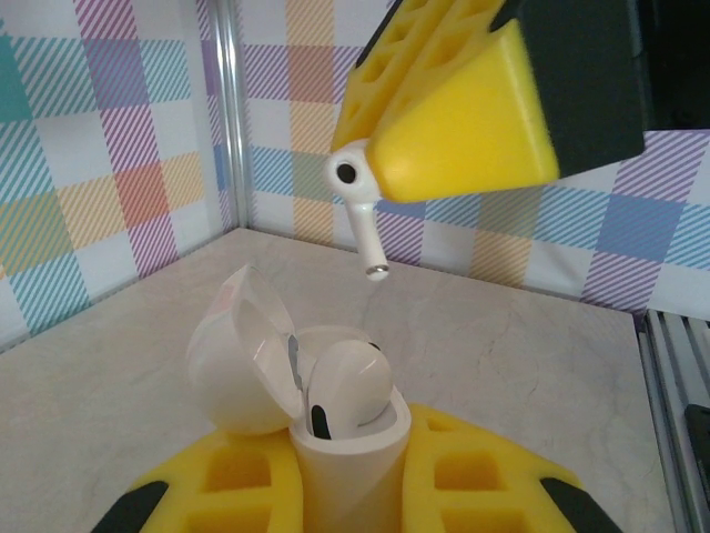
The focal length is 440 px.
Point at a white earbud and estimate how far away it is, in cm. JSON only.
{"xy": [357, 204], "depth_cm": 9.3}
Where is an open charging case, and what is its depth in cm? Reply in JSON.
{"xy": [338, 460], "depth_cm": 6.4}
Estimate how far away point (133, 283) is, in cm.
67.9
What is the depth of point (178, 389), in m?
0.475
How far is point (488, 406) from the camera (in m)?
0.459
